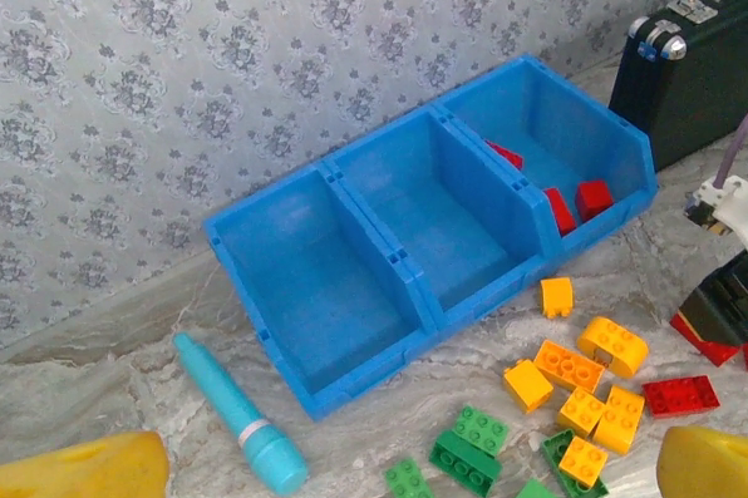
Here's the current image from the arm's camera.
the blue tray at (390, 261) left-right relation to gripper: left
forward gap from fingertips along the tool axis to the blue tray at (390, 261): 0.374 m
